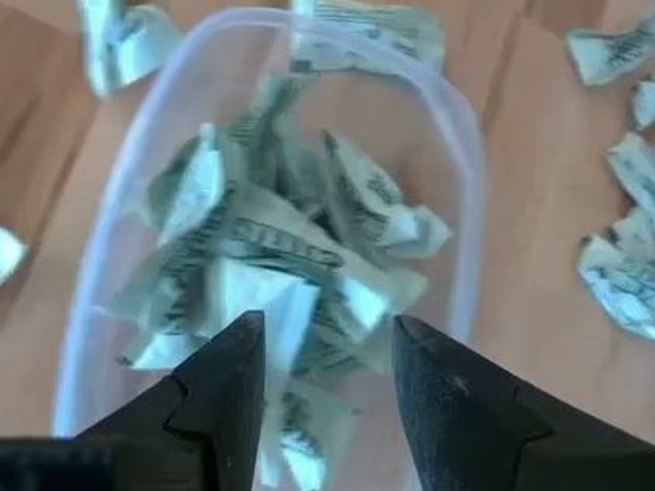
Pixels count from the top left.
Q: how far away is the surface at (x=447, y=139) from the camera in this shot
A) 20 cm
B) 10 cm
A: A) 20 cm
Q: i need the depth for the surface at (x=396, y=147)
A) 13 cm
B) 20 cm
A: B) 20 cm
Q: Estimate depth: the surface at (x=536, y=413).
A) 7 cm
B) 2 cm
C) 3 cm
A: A) 7 cm
